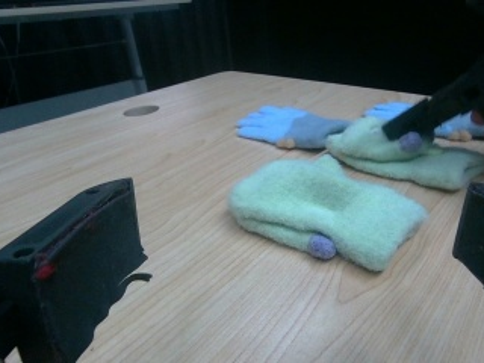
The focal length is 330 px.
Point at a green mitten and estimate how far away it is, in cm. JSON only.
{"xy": [325, 214], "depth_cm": 19.4}
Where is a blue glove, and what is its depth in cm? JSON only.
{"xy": [285, 126], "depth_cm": 34.7}
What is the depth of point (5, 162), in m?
0.34
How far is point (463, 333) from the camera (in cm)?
14.3
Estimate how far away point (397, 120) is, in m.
0.25
